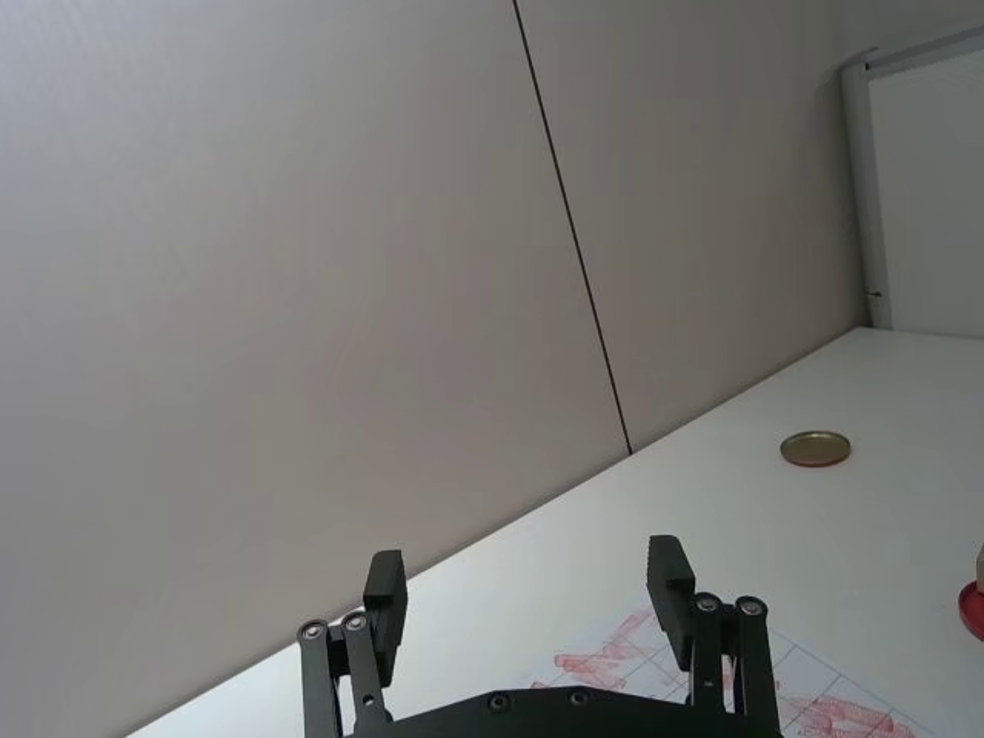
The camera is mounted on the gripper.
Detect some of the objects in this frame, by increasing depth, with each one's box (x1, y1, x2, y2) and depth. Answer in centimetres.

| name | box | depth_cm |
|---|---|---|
| paper with red scribbles | [517, 604, 935, 738] | 40.2 |
| gold metal lid | [780, 430, 852, 467] | 55.8 |

